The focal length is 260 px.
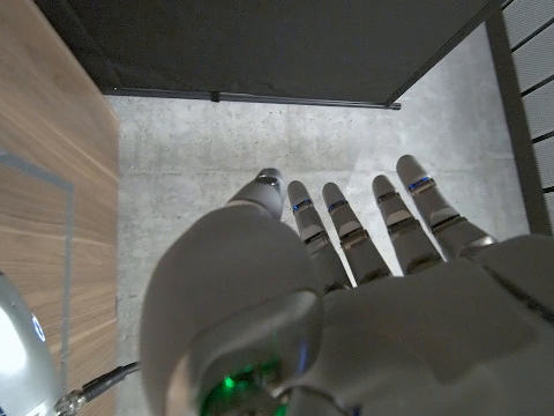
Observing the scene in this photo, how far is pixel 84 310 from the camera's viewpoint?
57.6 cm

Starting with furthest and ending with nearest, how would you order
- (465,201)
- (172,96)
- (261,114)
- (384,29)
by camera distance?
(465,201), (261,114), (172,96), (384,29)

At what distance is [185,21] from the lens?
19.99 inches

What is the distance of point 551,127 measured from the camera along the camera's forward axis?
3.206 feet

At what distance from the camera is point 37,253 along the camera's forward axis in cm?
44.9

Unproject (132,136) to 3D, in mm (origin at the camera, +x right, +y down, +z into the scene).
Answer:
(-421, -190, 823)

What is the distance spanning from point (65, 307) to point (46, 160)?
24.5cm

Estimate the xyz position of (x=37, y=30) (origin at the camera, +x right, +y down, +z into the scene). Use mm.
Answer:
(-393, -269, 489)

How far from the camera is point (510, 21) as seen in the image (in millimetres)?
1075

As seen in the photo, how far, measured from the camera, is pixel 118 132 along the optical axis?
0.823m

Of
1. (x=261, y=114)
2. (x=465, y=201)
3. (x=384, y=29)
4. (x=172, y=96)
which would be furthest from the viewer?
(x=465, y=201)

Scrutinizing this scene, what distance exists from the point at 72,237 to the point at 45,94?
0.238 meters

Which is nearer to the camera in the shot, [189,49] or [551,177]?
[189,49]

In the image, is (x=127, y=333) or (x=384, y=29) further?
(x=127, y=333)

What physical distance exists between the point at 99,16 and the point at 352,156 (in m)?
0.795

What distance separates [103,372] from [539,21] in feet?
6.143

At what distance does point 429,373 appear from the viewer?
4.5 cm

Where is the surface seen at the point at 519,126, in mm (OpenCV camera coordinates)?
(1120, -345, 1072)

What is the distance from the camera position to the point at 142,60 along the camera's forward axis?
60.1 centimetres

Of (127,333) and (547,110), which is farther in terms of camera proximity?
(547,110)

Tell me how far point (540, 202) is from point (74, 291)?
1.642 meters

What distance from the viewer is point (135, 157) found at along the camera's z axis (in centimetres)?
82.6

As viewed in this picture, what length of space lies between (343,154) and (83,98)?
774mm
